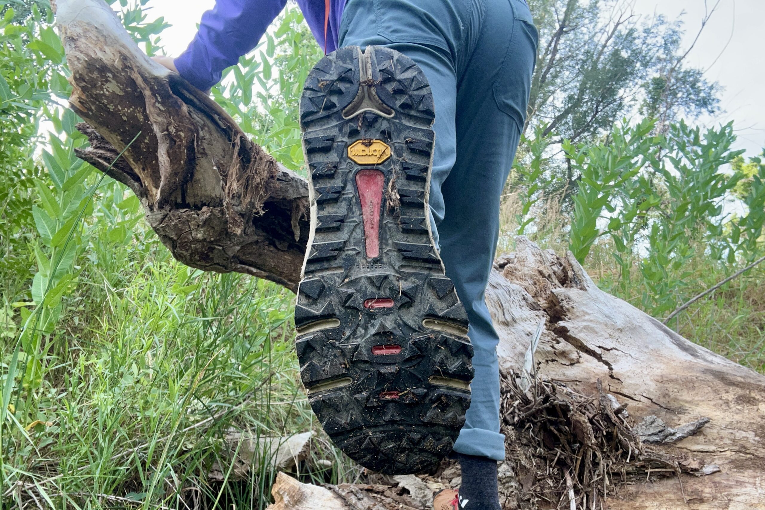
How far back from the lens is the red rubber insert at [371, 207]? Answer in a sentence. Seen from the camera, the red rubber insert at [371, 207] lies at a depth of 0.491 m.
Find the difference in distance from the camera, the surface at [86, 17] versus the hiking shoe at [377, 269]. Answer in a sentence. The depth of the surface at [86, 17] exceeds that of the hiking shoe at [377, 269] by 0.142 m.
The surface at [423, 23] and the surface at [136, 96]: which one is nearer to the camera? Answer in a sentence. When the surface at [423, 23] and the surface at [136, 96] are compared by distance to the camera, the closer is the surface at [423, 23].
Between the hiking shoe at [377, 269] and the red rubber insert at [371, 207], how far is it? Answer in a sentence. The Euclidean distance from the red rubber insert at [371, 207] to the hiking shoe at [377, 269] measures 0.044 m.
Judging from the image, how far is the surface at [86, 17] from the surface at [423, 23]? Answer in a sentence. Measured in 3D, the distance from the surface at [86, 17] to the surface at [423, 23] is 0.287 m.
